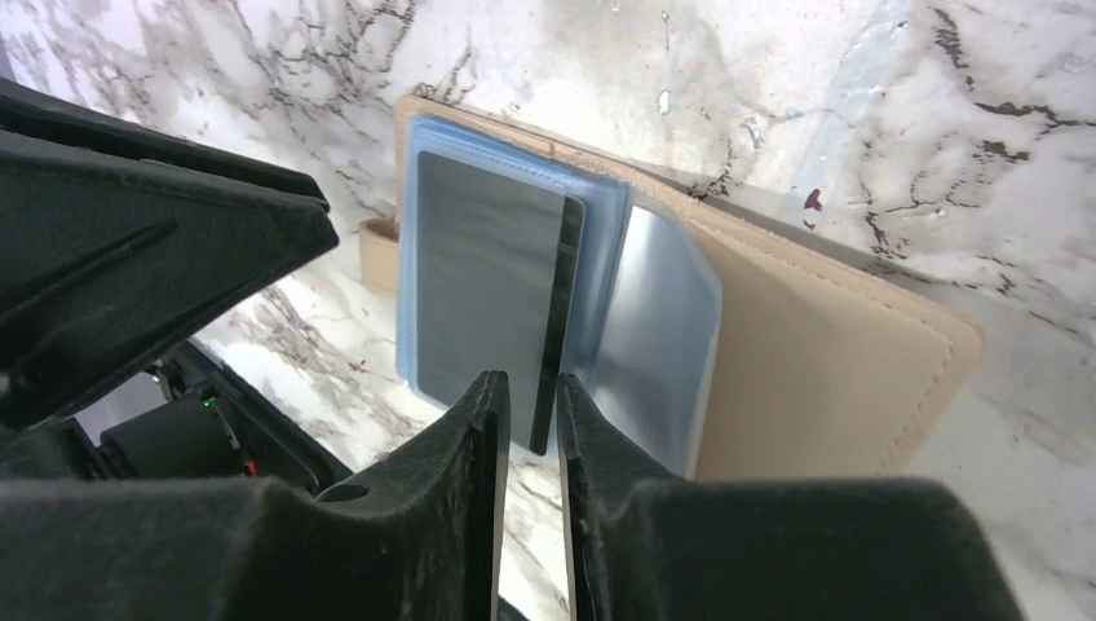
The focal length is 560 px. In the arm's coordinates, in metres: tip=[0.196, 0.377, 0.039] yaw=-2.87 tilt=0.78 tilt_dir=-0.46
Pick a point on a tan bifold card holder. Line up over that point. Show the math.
Tan bifold card holder: pixel (847, 356)
Where the gripper would land: (583, 351)
Error right in the image ≈ 0.070 m
Error up in the image ≈ 0.021 m
Image right, in the arm's axes = (cos(yaw), sin(yaw)) = (cos(-2.87), sin(-2.87)) = (-0.963, -0.268)
Image up, in the arm's axes = (-sin(yaw), cos(yaw)) = (0.268, -0.963)
Move = error right × image right + error up × image up = 0.070 × (-0.963, -0.268) + 0.021 × (0.268, -0.963) = (-0.062, -0.039) m
Target = tip + move = (0.196, 0.377) + (-0.062, -0.039) = (0.134, 0.338) m
Distance to move = √((-0.062)² + (-0.039)²) = 0.073 m
Already lined up (within 0.02 m)? 0.073 ≥ 0.02, so no
